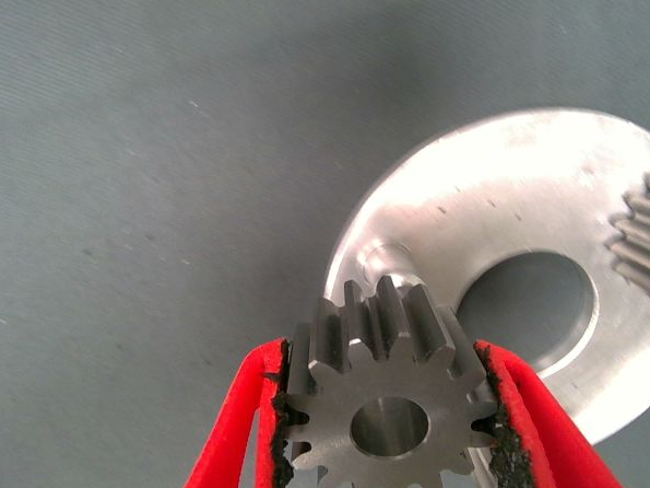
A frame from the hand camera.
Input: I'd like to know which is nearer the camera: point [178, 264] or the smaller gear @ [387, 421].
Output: That would be the smaller gear @ [387, 421].
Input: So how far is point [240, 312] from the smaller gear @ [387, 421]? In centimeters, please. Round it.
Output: About 7 centimeters apart.
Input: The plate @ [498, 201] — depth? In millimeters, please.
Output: Roughly 132 millimeters.
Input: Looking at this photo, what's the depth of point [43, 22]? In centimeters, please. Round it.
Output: It's 12 centimeters away.
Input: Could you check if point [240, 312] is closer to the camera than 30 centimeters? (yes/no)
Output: Yes.
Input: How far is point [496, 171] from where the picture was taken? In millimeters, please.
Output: Point [496, 171] sits about 129 millimeters away.
